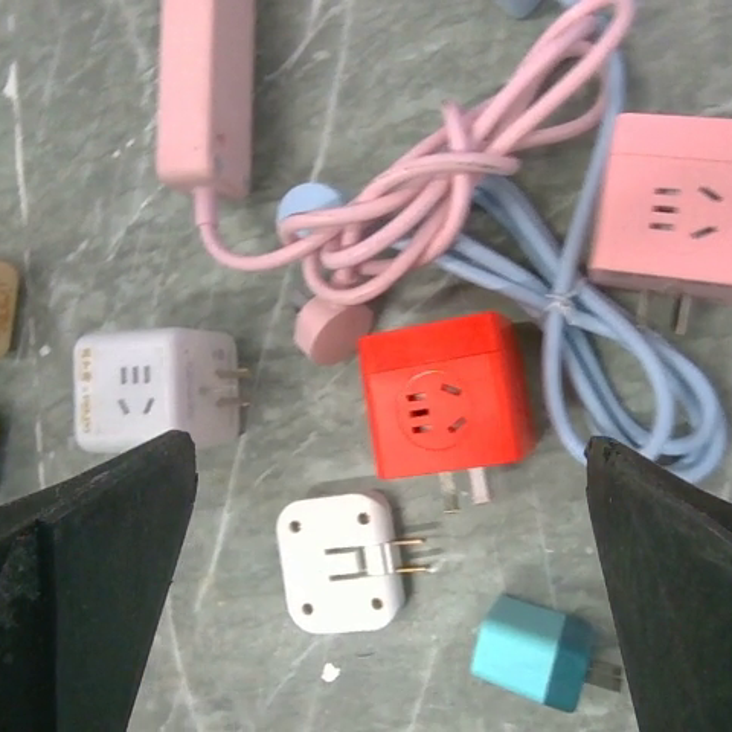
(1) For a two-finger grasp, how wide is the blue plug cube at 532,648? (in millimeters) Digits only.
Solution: 45
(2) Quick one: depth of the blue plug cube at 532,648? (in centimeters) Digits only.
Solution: 26.5
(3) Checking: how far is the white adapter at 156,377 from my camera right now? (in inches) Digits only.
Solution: 11.7
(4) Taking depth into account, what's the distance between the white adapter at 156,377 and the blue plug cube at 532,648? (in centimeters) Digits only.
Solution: 19.9
